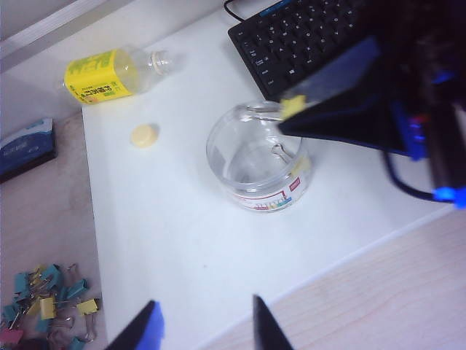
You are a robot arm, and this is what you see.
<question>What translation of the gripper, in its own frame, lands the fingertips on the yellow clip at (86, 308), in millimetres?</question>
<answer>Left: 186 mm, down: 270 mm, forward: 220 mm</answer>
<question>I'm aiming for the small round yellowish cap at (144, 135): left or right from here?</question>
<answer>Left</answer>
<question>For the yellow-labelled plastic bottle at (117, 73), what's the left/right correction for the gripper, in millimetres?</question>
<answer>Left: 167 mm</answer>
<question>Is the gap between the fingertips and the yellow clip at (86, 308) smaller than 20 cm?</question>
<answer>Nope</answer>
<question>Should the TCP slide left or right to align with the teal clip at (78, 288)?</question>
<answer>Left</answer>
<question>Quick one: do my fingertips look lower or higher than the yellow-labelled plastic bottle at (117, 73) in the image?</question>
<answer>Lower</answer>
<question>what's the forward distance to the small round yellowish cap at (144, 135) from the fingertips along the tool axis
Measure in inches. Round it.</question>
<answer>14 in</answer>
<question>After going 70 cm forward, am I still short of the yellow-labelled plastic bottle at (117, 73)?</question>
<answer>Nope</answer>
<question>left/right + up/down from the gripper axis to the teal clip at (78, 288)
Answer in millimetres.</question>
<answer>Left: 204 mm, down: 261 mm</answer>
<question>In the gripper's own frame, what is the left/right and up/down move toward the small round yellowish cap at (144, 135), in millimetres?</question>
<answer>Left: 122 mm, down: 90 mm</answer>
